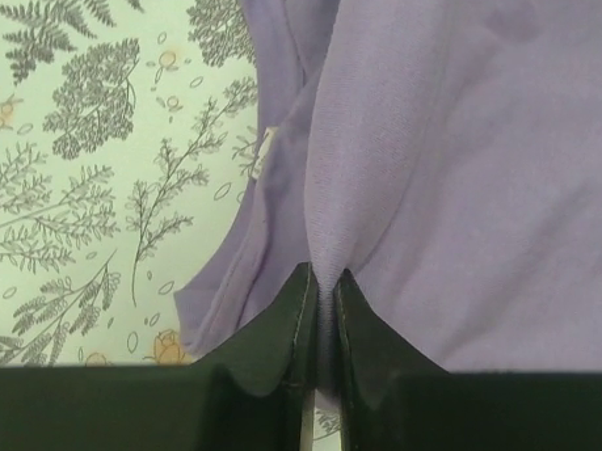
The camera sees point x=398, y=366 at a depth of 7.8 cm.
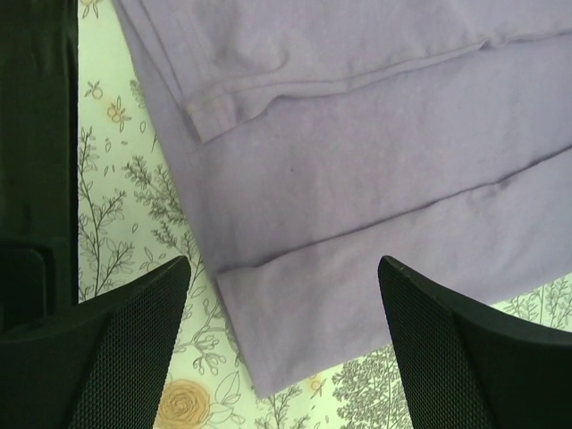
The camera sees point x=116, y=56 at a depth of 20.0 cm.
